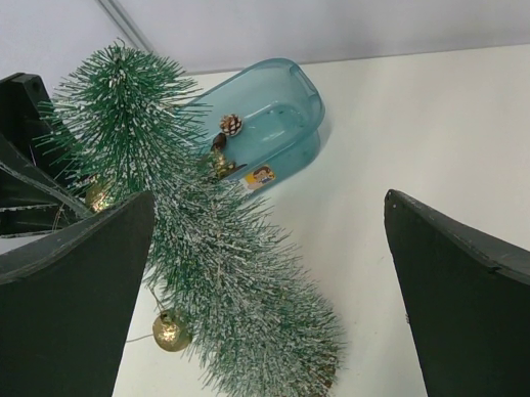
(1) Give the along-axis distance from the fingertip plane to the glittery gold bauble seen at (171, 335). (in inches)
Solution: Roughly 0.7 in.
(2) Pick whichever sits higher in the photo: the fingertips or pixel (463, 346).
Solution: The fingertips.
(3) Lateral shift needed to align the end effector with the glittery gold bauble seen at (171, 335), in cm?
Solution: 8.8 cm left.
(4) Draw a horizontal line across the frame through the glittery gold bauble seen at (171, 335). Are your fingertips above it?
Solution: Yes.
